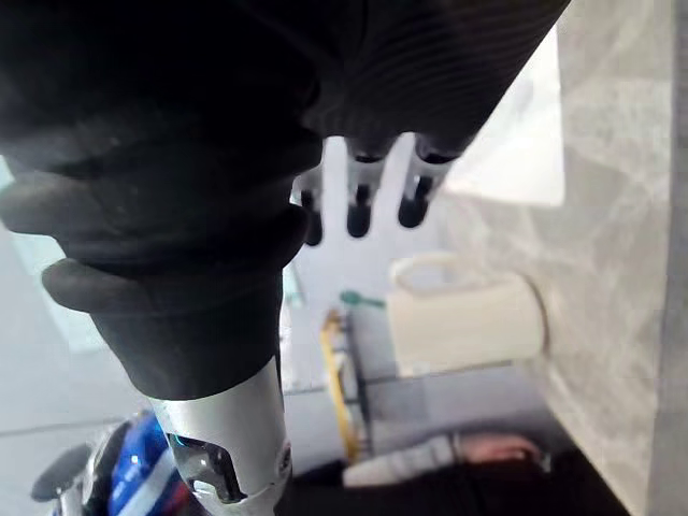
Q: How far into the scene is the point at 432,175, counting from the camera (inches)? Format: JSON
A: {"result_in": 5.0}
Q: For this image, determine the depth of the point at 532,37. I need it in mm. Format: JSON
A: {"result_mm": 55}
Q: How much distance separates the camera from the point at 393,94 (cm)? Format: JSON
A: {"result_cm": 6.1}
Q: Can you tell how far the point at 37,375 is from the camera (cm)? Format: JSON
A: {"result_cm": 81.9}
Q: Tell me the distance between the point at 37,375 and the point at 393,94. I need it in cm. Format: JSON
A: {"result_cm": 111.9}
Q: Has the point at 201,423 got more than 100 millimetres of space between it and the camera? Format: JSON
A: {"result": false}
